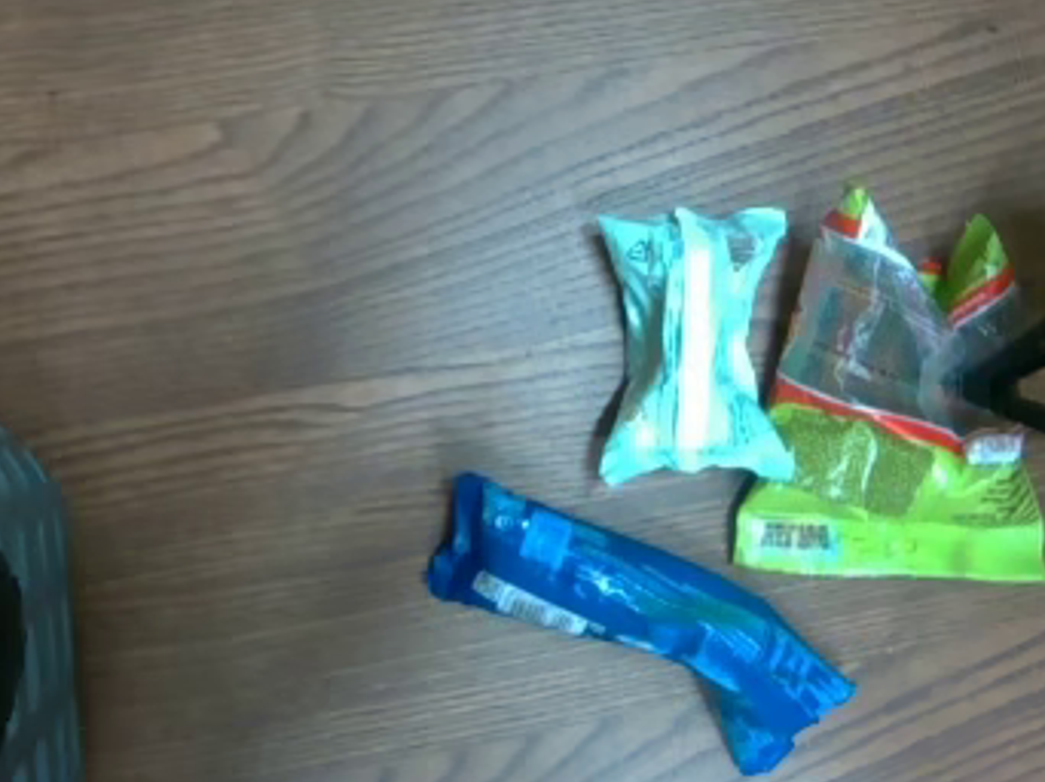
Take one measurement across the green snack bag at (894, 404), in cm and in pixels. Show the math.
Real span ≈ 14.4 cm
Edge pixels: (890, 573), (898, 250)
Apparent span = √((898 - 890)² + (573 - 250)²) = 323 px
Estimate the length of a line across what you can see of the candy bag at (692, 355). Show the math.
Real span ≈ 10.7 cm
Edge pixels: (687, 212), (696, 468)
Apparent span = √((696 - 687)² + (468 - 212)²) = 256 px
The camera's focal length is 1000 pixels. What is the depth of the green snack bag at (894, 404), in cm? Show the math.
Distance = focal length × real span / apparent span = 1000 × 14.4 / 323 = 44.6 cm
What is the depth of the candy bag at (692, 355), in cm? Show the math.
Distance = focal length × real span / apparent span = 1000 × 10.7 / 256 = 41.8 cm
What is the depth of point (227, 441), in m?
0.43
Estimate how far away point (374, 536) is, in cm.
43.0
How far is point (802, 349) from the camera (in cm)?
44.5
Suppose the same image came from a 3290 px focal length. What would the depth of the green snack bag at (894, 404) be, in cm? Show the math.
Distance = focal length × real span / apparent span = 3290 × 14.4 / 323 = 146.7 cm
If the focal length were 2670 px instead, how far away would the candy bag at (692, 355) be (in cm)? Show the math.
Distance = focal length × real span / apparent span = 2670 × 10.7 / 256 = 111.6 cm
